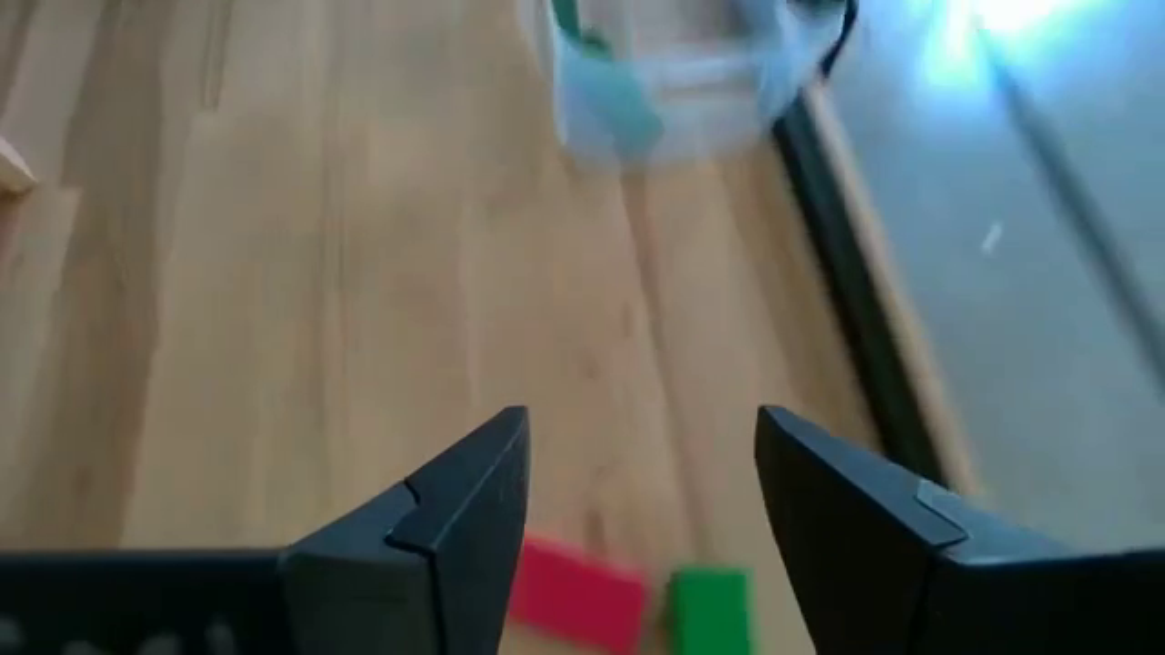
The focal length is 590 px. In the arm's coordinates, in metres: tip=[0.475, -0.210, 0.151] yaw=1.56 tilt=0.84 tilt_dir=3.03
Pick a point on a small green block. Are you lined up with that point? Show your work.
Small green block: at (709, 603)
Spot straight below the gripper: (576, 541)
Error right in the picture ≈ 0.049 m
Error up in the picture ≈ -0.023 m
Picture right, in the arm's axes = (cos(yaw), sin(yaw)) = (cos(1.56), sin(1.56)) = (0.011, 1.000)
Picture up, in the arm's axes = (-sin(yaw), cos(yaw)) = (-1.000, 0.011)
Move = error right × picture right + error up × picture up = 0.049 × (0.011, 1.000) + (-0.023) × (-1.000, 0.011) = (0.024, 0.049) m
New position = tip + move = (0.475, -0.210) + (0.024, 0.049) = (0.499, -0.161) m
Distance to move = √(0.024² + 0.049²) = 0.055 m
Lined up (within 0.02 m)? 0.055 ≥ 0.02, so no
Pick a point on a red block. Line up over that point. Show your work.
Red block: at (574, 588)
Spot straight below the gripper: (576, 541)
Error right in the picture ≈ -0.002 m
Error up in the picture ≈ -0.019 m
Picture right, in the arm's axes = (cos(yaw), sin(yaw)) = (cos(1.56), sin(1.56)) = (0.011, 1.000)
Picture up, in the arm's axes = (-sin(yaw), cos(yaw)) = (-1.000, 0.011)
Move = error right × picture right + error up × picture up = -0.002 × (0.011, 1.000) + (-0.019) × (-1.000, 0.011) = (0.019, -0.002) m
New position = tip + move = (0.475, -0.210) + (0.019, -0.002) = (0.494, -0.212) m
Distance to move = √(0.019² + (-0.002)²) = 0.019 m
Lined up already (within 0.02 m)? 0.019 < 0.02, so yes
